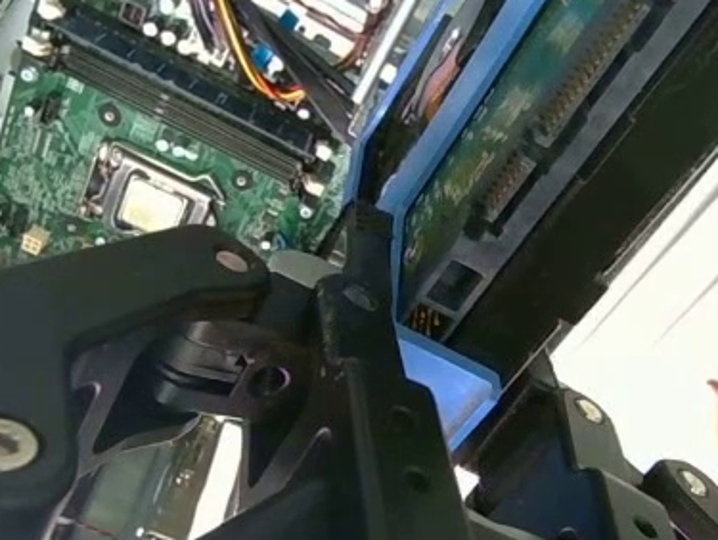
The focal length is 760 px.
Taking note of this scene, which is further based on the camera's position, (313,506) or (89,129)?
(89,129)

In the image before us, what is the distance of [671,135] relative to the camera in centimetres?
10.5

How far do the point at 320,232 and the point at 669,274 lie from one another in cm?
21.3

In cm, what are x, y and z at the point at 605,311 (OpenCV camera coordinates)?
(15.7, 2.6, 47.6)

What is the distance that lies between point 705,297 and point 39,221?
1.327ft

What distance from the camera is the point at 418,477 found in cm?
8.2

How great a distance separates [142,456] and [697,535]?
0.402m

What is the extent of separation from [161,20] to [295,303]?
0.300 meters

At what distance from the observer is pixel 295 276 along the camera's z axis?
0.419 feet

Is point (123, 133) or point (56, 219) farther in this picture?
point (56, 219)

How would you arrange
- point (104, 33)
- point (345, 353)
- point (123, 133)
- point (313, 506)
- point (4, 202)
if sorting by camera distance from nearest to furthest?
point (313, 506) → point (345, 353) → point (104, 33) → point (123, 133) → point (4, 202)

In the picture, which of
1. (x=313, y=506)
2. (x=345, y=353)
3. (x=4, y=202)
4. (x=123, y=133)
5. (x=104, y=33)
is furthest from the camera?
(x=4, y=202)

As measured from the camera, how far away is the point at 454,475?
84mm

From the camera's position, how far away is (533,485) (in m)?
0.119

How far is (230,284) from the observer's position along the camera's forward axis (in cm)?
10.9

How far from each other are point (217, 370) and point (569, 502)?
0.176ft

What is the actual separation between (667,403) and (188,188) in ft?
1.128

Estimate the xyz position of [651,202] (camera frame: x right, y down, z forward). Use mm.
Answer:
(42, -10, 109)

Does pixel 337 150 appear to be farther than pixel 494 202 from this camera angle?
Yes

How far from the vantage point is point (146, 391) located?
0.106m

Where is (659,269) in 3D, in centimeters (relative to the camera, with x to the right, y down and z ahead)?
(18.3, 0.0, 45.6)

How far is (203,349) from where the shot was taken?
0.107 metres

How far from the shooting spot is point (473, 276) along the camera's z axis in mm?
128
